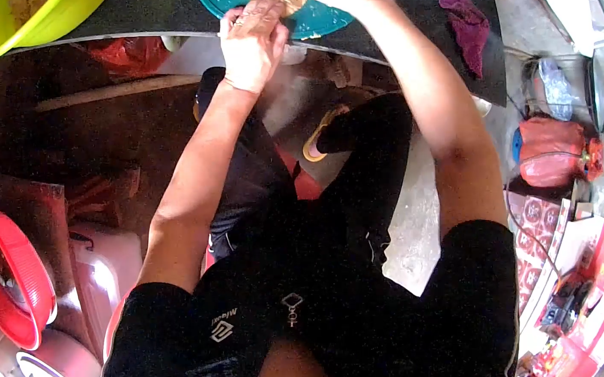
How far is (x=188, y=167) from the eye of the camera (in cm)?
31.9

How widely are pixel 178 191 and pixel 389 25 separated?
0.325 meters

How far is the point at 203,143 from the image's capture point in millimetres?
325

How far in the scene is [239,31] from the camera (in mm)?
294

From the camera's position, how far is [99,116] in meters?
0.667

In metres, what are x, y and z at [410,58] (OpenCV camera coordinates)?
(0.120, -0.132, 0.237)

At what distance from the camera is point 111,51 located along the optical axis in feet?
1.552

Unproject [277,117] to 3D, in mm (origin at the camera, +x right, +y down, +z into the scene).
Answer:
(-91, -273, 987)

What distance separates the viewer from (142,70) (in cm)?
62.1

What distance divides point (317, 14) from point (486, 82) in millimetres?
364

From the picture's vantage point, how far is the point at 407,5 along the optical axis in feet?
1.167

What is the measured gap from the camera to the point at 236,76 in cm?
32.9

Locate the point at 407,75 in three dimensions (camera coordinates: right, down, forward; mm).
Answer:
(120, -120, 253)

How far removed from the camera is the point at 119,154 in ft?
2.463

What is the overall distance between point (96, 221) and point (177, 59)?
1.989 feet

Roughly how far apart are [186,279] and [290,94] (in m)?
0.855
